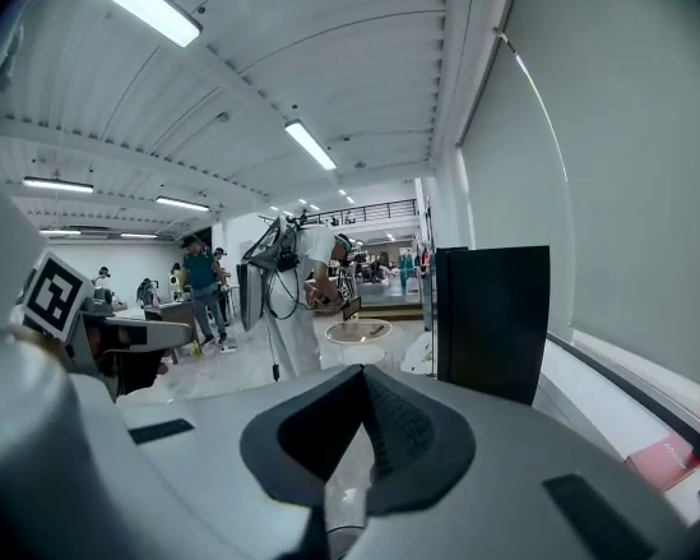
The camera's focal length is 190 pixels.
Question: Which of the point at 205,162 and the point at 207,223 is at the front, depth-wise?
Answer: the point at 205,162

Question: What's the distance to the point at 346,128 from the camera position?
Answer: ~2.22 m

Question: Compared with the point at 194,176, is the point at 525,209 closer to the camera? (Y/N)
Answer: Y

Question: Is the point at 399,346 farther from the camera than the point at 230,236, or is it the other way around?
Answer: the point at 230,236

